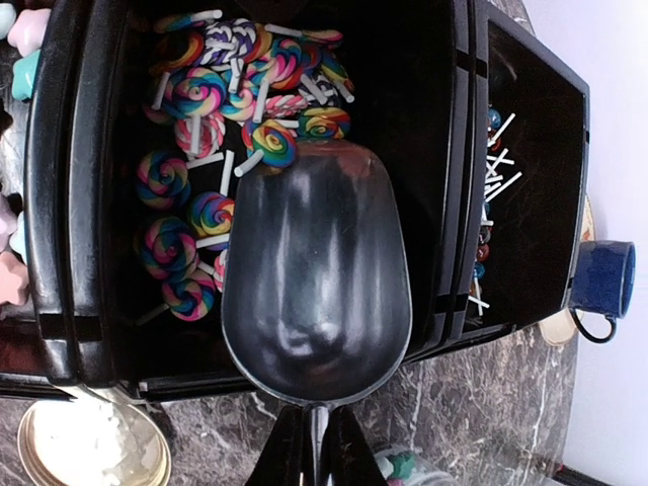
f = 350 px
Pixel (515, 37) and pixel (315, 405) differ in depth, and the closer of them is pixel (315, 405).
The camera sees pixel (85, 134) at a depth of 6.4cm.
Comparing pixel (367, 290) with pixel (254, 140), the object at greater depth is pixel (254, 140).
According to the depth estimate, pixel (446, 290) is 11.8cm from the camera.
